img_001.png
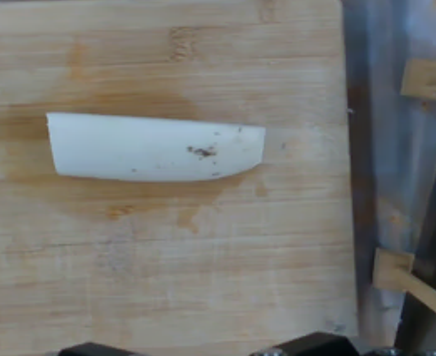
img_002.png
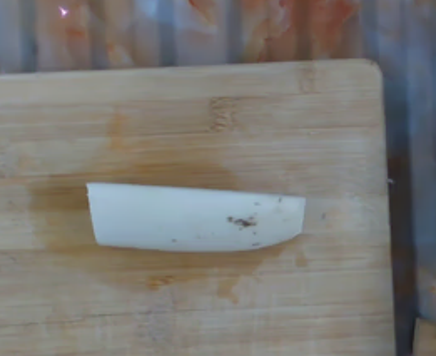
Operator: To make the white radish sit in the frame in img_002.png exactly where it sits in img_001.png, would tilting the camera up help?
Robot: No.
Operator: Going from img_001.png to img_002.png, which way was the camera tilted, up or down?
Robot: Up.
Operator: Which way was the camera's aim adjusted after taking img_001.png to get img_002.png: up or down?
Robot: Up.
